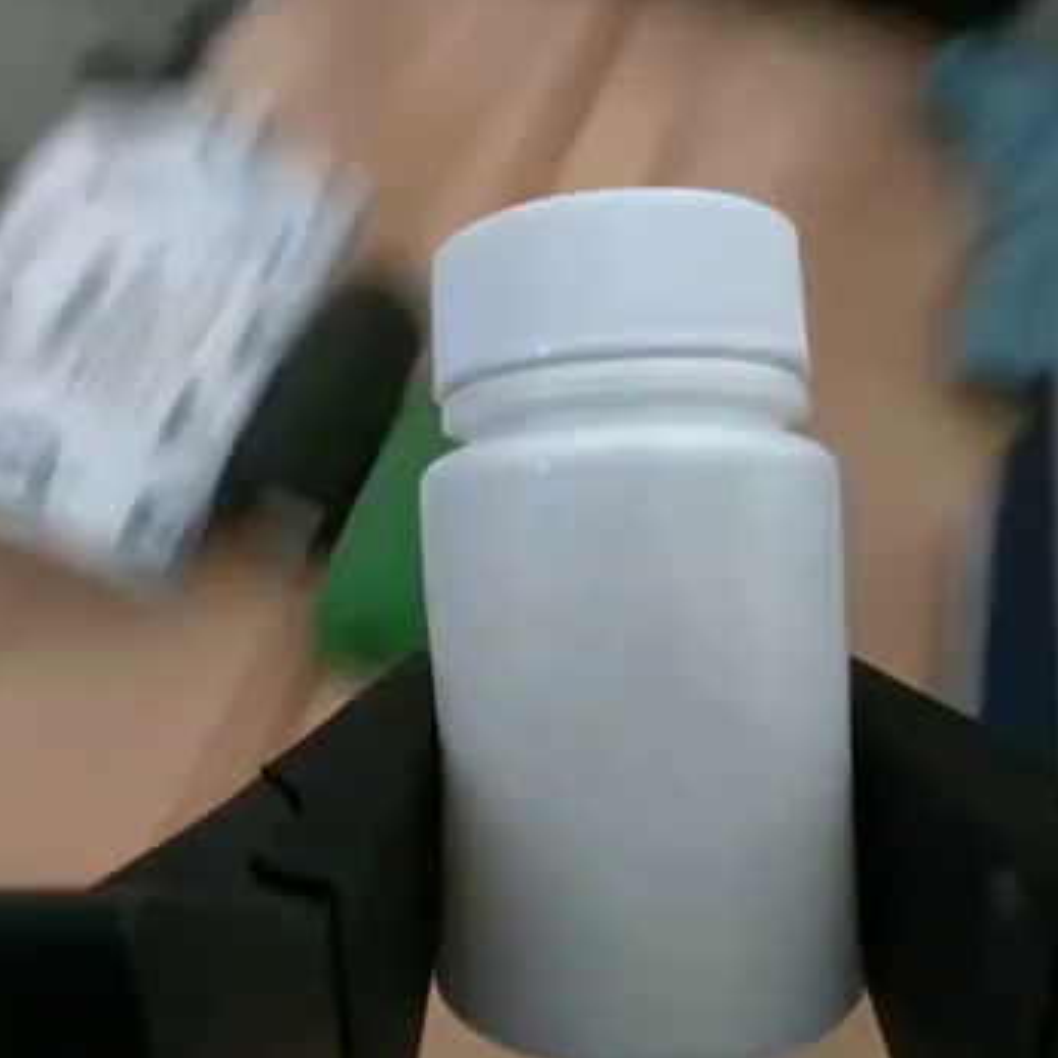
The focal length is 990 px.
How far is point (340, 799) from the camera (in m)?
0.070
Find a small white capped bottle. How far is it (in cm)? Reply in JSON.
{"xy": [625, 579], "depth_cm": 7.9}
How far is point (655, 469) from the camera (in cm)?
7.9
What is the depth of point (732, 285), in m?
0.084
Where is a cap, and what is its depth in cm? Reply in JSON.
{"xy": [616, 273], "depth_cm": 8.2}
